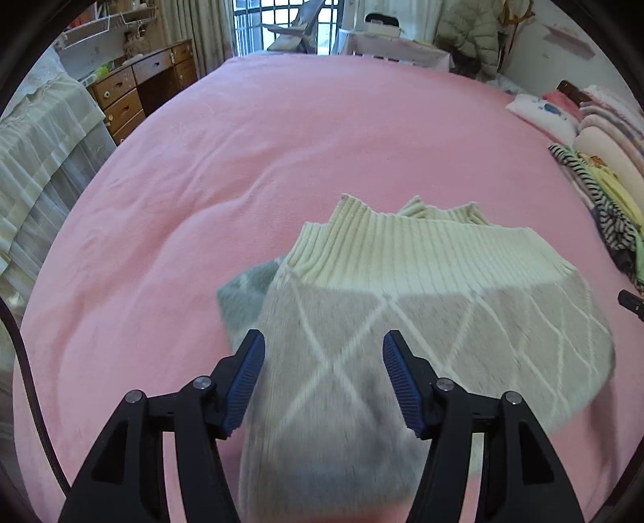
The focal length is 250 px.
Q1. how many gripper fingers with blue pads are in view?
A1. There are two gripper fingers with blue pads.

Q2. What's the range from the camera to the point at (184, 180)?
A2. 26.3 centimetres from the camera.

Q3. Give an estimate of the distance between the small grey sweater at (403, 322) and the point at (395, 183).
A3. About 19.3 centimetres apart.

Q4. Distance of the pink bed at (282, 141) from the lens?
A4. Depth: 31.9 centimetres.

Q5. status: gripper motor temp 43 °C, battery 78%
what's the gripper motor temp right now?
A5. 43 °C

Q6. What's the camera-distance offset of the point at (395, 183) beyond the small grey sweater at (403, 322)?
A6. It's 12.2 centimetres farther away.

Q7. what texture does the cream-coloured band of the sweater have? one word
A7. ribbed

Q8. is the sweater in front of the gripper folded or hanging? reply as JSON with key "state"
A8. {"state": "folded"}

